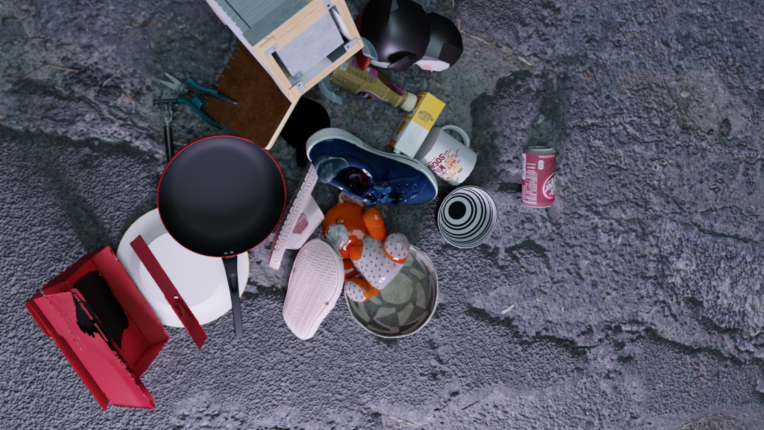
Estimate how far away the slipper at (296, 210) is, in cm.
112.0
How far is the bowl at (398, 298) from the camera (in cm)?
118.1
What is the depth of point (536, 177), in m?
1.202
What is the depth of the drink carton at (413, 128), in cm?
115.7
